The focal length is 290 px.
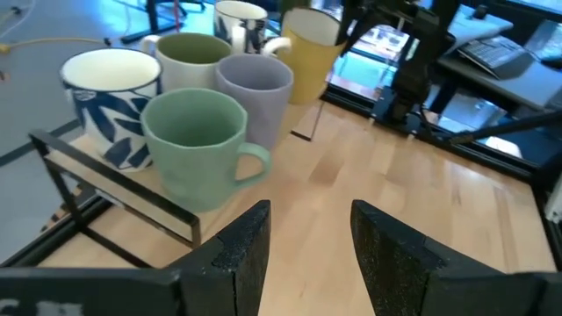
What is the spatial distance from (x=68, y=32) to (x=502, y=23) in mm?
3079

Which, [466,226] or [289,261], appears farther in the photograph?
[466,226]

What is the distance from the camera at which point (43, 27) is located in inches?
93.69

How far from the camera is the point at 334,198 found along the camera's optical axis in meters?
0.540

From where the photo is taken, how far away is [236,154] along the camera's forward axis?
255 mm

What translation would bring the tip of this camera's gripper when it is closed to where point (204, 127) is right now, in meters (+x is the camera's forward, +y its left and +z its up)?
(0.178, 0.091, 0.053)

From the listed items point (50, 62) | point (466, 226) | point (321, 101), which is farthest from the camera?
point (50, 62)

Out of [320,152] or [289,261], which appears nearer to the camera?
[289,261]

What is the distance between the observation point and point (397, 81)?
0.683 metres

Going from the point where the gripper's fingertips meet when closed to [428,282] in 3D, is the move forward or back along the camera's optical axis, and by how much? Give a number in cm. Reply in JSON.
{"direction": "back", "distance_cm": 5.3}

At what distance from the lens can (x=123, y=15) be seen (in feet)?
9.329

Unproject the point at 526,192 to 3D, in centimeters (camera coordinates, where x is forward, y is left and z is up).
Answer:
(66.6, -57.5, -7.5)

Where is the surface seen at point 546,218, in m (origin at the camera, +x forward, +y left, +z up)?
(0.605, -0.566, -0.123)

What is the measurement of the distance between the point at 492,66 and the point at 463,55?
0.104 m

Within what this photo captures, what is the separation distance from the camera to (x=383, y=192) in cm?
57.6

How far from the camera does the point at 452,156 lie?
71.8cm

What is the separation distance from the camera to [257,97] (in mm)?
306

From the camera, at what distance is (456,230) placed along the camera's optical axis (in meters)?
0.540

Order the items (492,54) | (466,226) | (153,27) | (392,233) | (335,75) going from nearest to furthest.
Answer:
(392,233), (466,226), (335,75), (492,54), (153,27)

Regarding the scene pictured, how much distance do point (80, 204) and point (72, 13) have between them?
3.192m

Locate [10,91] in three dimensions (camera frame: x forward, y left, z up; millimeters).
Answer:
(1818, 1760, 447)

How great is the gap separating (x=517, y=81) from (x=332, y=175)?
0.931m

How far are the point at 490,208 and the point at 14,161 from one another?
2038 millimetres

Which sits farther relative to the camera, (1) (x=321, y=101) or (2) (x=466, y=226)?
(1) (x=321, y=101)

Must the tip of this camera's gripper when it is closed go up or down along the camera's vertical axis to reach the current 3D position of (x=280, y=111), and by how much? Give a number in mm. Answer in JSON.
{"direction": "up", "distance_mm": 78}

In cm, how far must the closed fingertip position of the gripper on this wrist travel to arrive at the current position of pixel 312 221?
39.4
